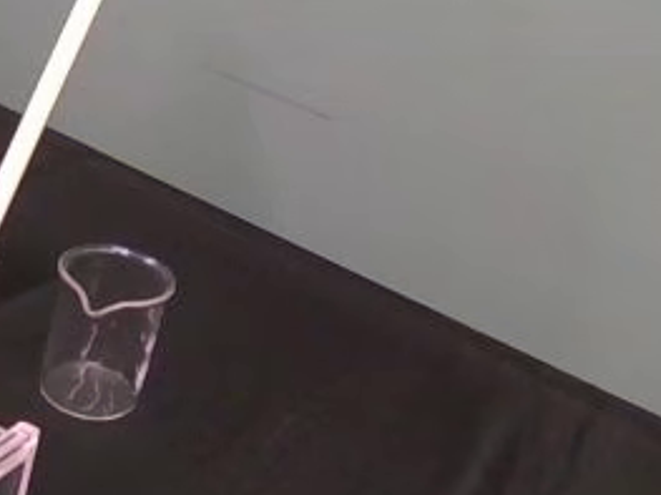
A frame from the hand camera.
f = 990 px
### Tell me how far into the scene point column 11, row 101 sits, measured from the camera. [centimetres]
87.5

### Would you say point column 569, row 476 or point column 365, row 152 is farther from the camera?
point column 365, row 152

### Please tell me the depth of point column 219, row 473 as seen from the camera. [centimetres]
34.1

### In this photo, does point column 11, row 418 lie less than 10cm from the point the shot was taken from? Answer yes or no.
no

